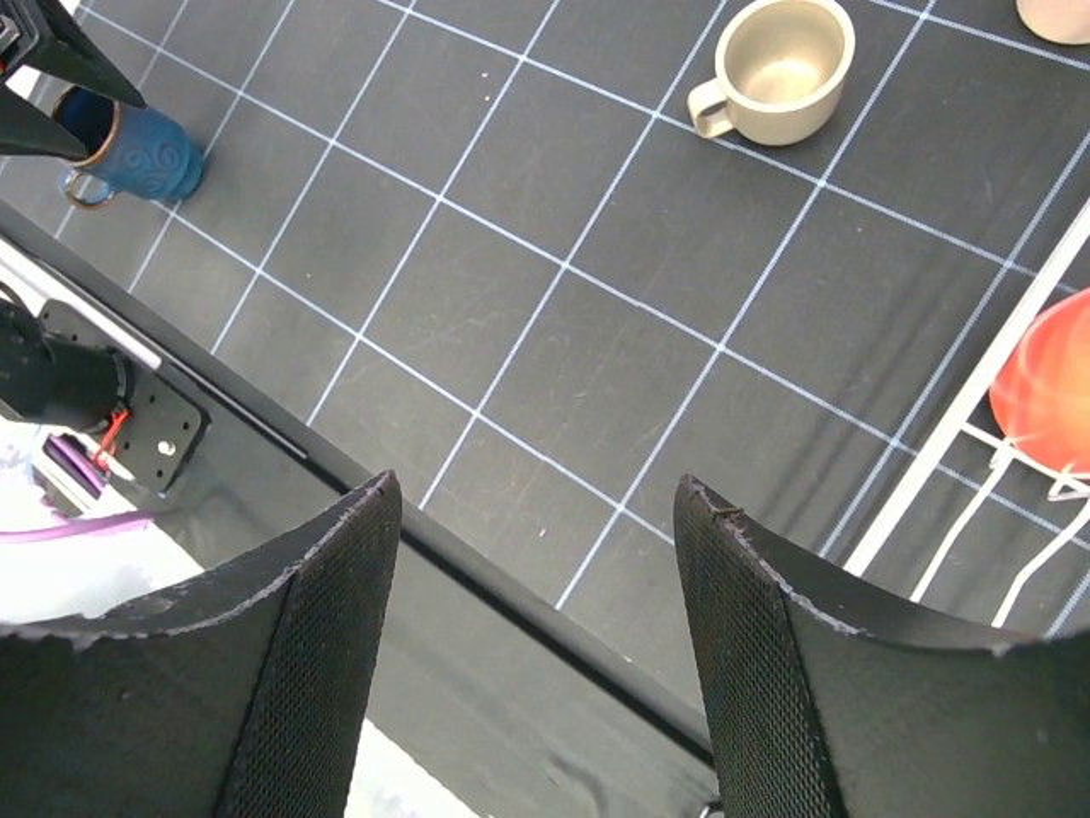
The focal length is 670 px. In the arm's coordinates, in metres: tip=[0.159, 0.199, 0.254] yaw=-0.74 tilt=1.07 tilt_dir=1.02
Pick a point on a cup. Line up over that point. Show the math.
Cup: pixel (785, 51)
Going straight down, the gripper lands at: (678, 506)
Offset right in the picture ≈ 0.069 m
Offset up in the picture ≈ 0.250 m
Picture right, in the arm's axes = (cos(yaw), sin(yaw)) = (cos(-0.74), sin(-0.74)) = (0.738, -0.674)
Picture up, in the arm's axes = (-sin(yaw), cos(yaw)) = (0.674, 0.738)
Move = offset right × picture right + offset up × picture up = 0.069 × (0.738, -0.674) + 0.250 × (0.674, 0.738) = (0.219, 0.138) m
New position = tip + move = (0.159, 0.199) + (0.219, 0.138) = (0.378, 0.337) m
Length of the move = √(0.219² + 0.138²) = 0.259 m
Lined up before the move (within 0.02 m)? 0.259 ≥ 0.02, so no
